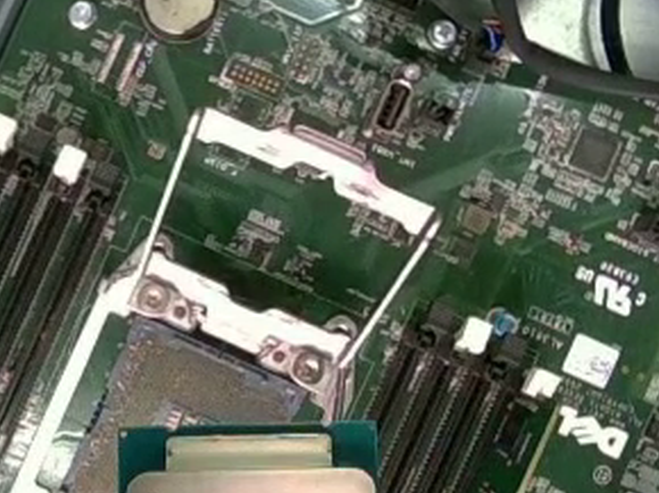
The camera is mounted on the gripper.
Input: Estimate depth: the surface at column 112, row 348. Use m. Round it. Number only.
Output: 0.24
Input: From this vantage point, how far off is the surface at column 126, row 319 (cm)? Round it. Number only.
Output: 25
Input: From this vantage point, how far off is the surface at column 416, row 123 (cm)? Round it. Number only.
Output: 26
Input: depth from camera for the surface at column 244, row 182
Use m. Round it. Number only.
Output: 0.25
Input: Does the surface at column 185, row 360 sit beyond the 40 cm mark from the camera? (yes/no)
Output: No.
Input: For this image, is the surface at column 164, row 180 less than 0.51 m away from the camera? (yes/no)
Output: Yes.
